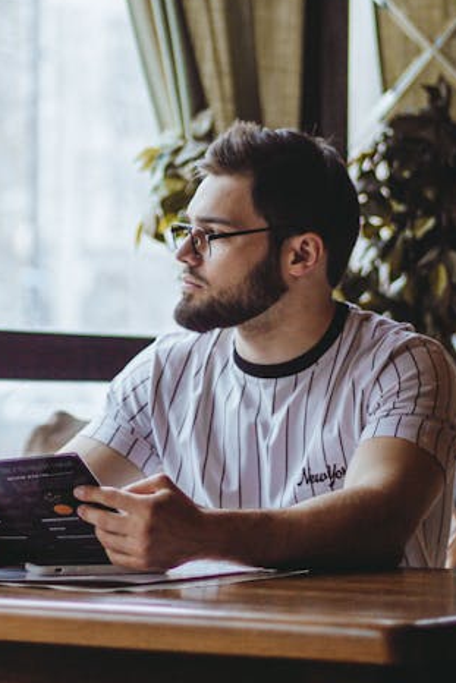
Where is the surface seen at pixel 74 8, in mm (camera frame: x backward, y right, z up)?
(-4001, -423, 916)

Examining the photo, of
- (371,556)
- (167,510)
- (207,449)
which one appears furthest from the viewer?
(207,449)

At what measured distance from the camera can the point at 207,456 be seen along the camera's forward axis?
232cm

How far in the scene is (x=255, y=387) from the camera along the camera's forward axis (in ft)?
7.66

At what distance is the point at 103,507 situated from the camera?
167cm

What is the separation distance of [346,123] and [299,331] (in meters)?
2.24

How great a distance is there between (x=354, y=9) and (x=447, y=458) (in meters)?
2.95

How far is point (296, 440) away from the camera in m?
2.25

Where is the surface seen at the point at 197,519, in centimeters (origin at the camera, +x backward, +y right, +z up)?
(-171, -4, -21)

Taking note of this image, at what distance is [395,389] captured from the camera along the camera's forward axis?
2.17m

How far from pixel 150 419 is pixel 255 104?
6.49 feet

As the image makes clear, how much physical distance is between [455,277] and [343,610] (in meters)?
2.68

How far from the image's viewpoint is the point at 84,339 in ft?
12.8

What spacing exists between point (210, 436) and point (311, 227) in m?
0.42

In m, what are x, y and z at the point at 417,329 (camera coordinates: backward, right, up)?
(-4.07, 0.52, 0.03)

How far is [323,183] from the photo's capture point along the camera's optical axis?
2554mm

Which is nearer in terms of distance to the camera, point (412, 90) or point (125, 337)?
point (125, 337)

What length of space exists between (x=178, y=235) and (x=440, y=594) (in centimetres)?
115

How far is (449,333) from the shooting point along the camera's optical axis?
4041mm

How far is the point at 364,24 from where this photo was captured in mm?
4829

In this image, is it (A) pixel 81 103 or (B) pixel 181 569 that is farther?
(A) pixel 81 103

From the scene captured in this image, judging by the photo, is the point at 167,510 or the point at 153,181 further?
the point at 153,181

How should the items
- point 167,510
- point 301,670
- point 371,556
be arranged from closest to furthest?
point 301,670, point 167,510, point 371,556
